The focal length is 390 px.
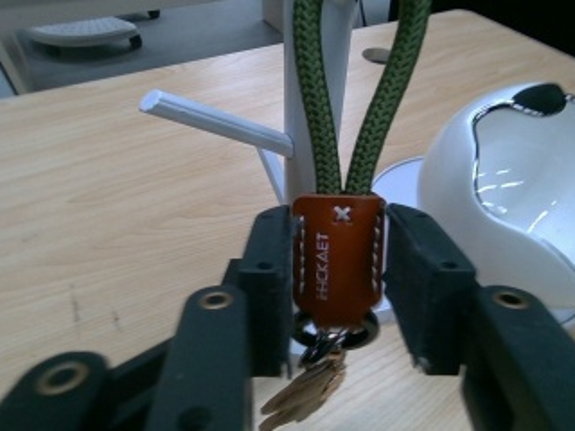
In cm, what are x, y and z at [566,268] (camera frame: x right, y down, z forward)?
(13.1, 2.5, 17.7)

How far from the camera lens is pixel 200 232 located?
28.6cm

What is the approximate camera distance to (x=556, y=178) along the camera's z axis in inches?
10.14

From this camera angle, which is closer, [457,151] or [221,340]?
[221,340]

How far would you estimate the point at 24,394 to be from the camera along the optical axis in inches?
2.22

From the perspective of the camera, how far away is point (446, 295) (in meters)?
0.075

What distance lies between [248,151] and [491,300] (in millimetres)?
302

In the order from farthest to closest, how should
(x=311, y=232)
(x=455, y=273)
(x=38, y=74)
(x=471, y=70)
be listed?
1. (x=38, y=74)
2. (x=471, y=70)
3. (x=311, y=232)
4. (x=455, y=273)

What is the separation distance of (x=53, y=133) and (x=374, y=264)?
1.182 ft

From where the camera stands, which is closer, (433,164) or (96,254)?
(433,164)

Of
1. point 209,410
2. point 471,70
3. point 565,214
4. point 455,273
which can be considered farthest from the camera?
point 471,70

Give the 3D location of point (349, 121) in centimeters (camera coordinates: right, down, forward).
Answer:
(6.3, -9.6, 39.4)

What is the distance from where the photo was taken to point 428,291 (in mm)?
76

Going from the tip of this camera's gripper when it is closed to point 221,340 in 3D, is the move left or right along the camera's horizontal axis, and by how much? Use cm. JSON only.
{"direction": "left", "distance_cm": 2.4}

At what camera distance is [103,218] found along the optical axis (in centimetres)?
29.3

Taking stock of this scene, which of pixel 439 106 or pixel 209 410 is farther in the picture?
pixel 439 106

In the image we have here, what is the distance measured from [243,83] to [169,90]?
0.264 ft

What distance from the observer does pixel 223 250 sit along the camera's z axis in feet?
0.905

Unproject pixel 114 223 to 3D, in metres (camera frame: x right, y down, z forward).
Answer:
(-0.127, 0.006, 0.290)

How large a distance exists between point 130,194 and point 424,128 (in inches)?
11.14

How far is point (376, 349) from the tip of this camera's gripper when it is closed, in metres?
0.142

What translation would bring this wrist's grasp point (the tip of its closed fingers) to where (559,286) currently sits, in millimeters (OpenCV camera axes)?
(120, 27, 72)

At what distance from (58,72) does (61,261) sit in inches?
71.95

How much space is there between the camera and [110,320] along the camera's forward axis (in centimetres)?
23.6

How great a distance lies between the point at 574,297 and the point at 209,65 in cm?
42.7

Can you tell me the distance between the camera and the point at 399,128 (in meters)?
0.387

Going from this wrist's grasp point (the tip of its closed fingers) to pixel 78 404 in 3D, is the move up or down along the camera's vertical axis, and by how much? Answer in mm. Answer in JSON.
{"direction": "down", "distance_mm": 19}
